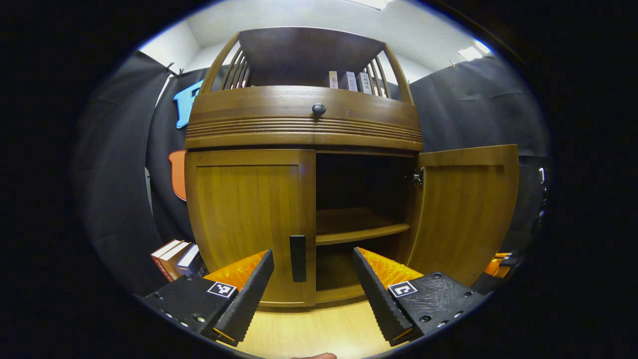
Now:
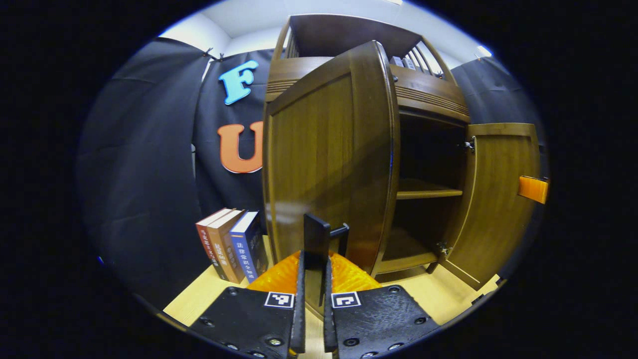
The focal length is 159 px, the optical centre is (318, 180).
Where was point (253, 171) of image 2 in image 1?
hidden
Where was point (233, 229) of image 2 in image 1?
[180, 262]
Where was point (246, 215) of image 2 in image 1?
[192, 248]
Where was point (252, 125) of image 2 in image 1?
hidden
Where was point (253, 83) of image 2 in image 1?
hidden
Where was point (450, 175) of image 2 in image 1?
[398, 207]
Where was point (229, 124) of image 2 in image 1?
[179, 151]
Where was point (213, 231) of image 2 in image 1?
[165, 262]
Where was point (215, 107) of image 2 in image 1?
[167, 131]
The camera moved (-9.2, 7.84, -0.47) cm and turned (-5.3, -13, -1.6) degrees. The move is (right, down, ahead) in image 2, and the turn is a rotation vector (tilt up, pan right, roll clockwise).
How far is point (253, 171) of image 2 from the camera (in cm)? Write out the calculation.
In image 1: hidden, so can't triangulate
Depth by eye: about 72.7 cm
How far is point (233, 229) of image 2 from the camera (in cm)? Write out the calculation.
In image 1: (180, 262)
Lens distortion: too large to triangulate
Depth by eye: about 33.9 cm
